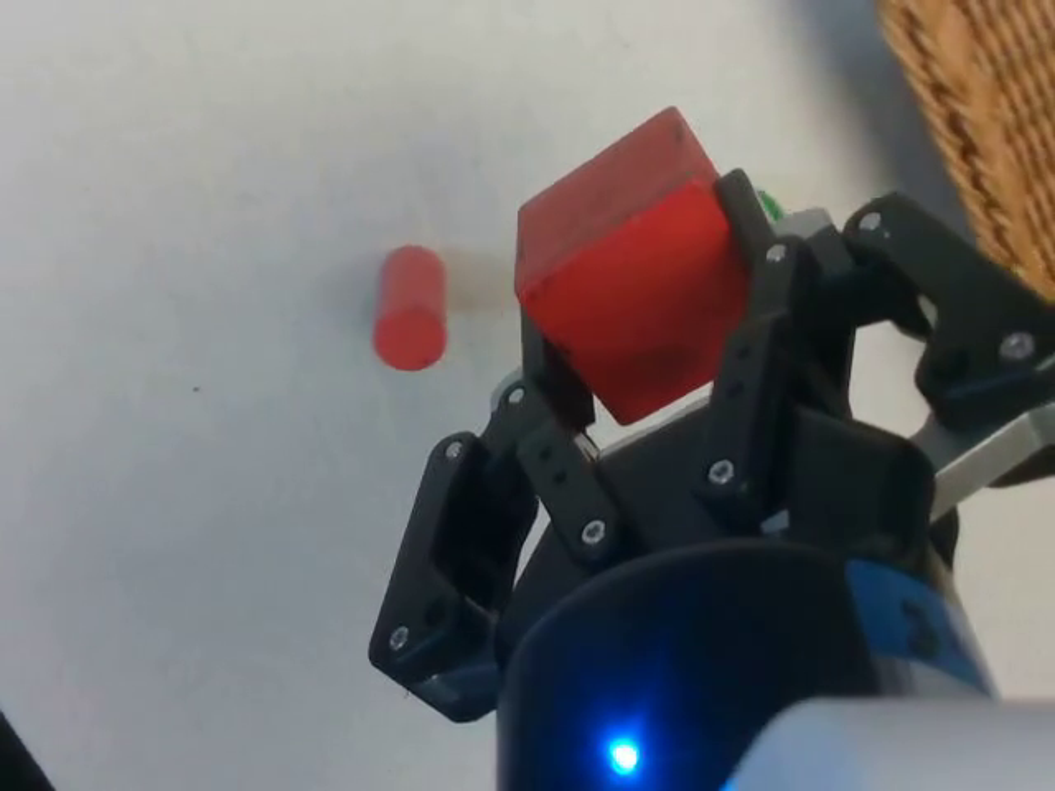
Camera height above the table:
40.4 centimeters.
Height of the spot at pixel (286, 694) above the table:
0.0 centimeters.
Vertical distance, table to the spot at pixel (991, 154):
5.2 centimeters.
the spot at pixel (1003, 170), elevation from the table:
4.6 centimeters.
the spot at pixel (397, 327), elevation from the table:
6.0 centimeters.
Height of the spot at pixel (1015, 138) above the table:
1.8 centimeters.
